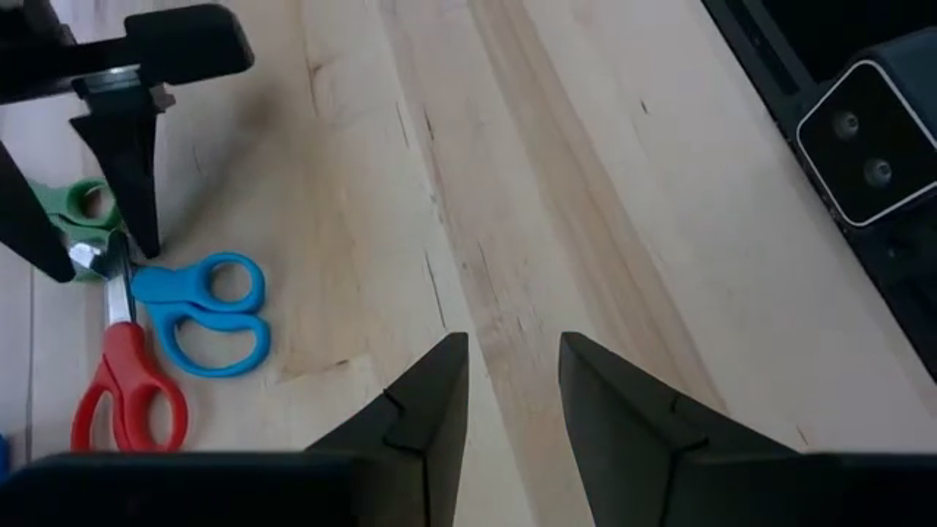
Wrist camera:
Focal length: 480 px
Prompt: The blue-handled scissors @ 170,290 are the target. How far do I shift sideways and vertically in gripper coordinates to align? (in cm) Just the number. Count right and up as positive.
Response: [-15.1, -2.9]

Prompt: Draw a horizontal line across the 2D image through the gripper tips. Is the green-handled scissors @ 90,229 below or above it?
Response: above

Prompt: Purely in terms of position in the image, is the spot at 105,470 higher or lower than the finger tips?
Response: lower

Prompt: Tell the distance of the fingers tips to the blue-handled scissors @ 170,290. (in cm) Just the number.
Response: 18.6

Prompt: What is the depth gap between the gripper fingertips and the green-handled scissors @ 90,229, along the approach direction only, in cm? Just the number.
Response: 14.0

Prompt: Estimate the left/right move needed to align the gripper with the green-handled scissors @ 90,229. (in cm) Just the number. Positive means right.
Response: -21.0

